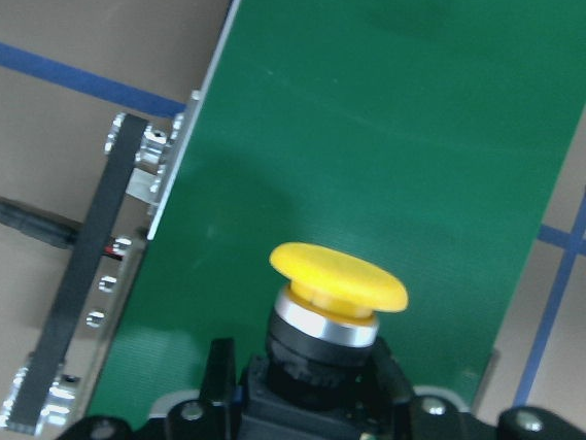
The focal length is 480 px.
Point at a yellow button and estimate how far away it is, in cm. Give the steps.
Position in the image: (337, 282)
Edges: (270, 261), (405, 306)
Size in pixels = sqrt((405 - 270)^2 + (306 - 261)^2) = 142 px
Actual size: about 4.0 cm
Depth = focal length * actual size / size in pixels = 480 * 4.0 / 142 = 13.5 cm
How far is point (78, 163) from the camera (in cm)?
22.9
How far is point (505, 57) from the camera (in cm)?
18.7
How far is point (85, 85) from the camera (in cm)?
22.6
